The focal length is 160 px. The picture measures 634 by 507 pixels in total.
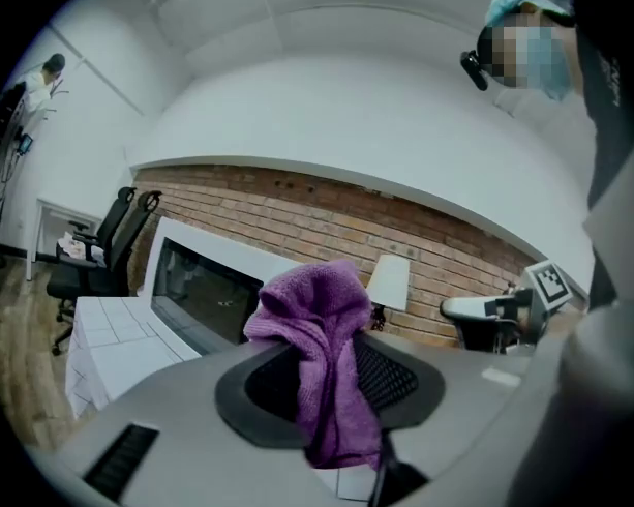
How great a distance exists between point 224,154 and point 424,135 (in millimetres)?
1070

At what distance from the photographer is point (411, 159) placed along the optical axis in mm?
560

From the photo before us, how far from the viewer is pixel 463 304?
16.1cm

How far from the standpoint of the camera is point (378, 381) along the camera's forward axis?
0.230 ft

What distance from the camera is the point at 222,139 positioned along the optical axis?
0.772 meters

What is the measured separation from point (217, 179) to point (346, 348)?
3.859 ft

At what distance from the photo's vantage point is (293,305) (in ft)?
0.313

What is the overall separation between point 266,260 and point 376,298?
41.0 cm

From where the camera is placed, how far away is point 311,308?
0.101m

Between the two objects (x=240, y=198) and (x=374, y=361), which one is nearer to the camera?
(x=374, y=361)

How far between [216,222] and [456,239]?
1.292 meters

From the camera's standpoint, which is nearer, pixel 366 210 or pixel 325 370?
pixel 325 370

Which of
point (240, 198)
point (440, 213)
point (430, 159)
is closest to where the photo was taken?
point (430, 159)

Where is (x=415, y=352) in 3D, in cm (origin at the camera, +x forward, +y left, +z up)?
(6.3, -5.0, -5.1)

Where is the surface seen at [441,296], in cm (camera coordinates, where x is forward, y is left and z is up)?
(58.2, -56.3, -19.7)

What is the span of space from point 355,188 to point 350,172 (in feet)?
0.429

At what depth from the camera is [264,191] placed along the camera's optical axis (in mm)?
804

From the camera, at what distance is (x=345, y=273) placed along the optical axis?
105mm

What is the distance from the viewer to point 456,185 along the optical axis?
51.0cm

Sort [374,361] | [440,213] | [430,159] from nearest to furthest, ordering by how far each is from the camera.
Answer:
[374,361], [430,159], [440,213]

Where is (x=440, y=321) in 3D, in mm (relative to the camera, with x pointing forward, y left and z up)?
(563, -558, -311)

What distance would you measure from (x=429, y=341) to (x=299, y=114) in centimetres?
133.6

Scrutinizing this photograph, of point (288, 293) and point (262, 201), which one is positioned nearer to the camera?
point (288, 293)
